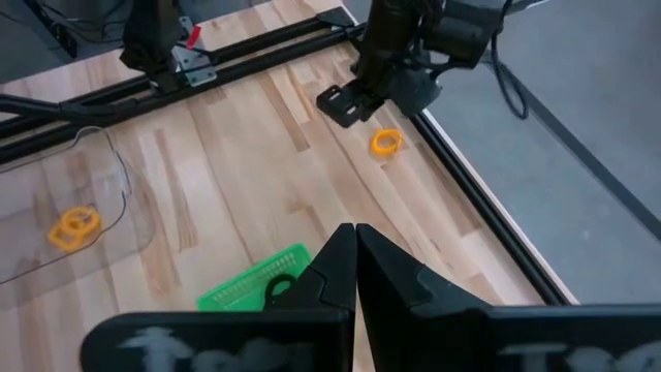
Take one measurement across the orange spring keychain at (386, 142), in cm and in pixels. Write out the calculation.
True size: about 5.3 cm
Endpoints: (371, 142), (402, 142)
Apparent size = 402 - 371 = 31 px
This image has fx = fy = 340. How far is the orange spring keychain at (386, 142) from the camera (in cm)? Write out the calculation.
Depth = focal length * true size / apparent size = 340 * 5.3 / 31 = 58.1 cm
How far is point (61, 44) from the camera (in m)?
1.377
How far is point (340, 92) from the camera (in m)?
0.411
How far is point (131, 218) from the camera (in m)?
0.514
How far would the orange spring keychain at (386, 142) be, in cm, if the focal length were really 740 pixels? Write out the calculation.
Depth = focal length * true size / apparent size = 740 * 5.3 / 31 = 126.5 cm
